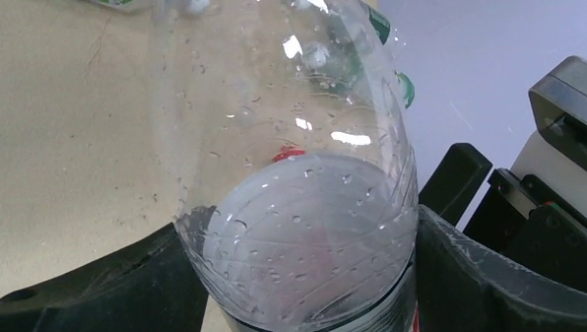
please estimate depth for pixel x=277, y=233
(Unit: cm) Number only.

9.1

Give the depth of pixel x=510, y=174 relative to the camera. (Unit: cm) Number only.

20.2

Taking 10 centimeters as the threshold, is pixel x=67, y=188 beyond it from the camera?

yes

